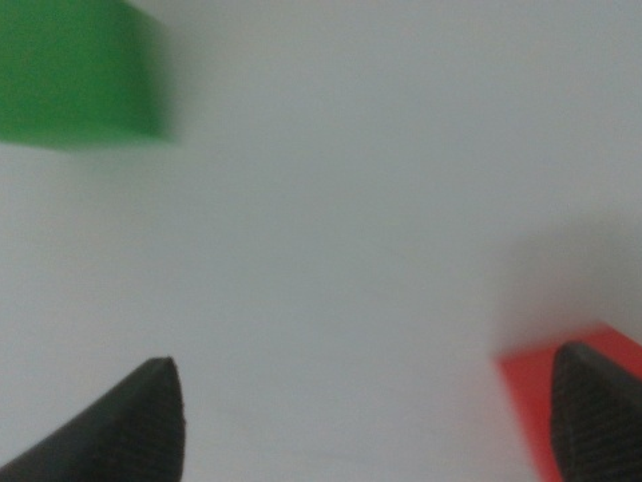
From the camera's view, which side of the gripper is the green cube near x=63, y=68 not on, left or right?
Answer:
right
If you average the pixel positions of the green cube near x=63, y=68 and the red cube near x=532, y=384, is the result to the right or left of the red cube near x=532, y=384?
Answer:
left
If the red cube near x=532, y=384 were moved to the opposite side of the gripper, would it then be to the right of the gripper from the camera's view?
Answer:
no
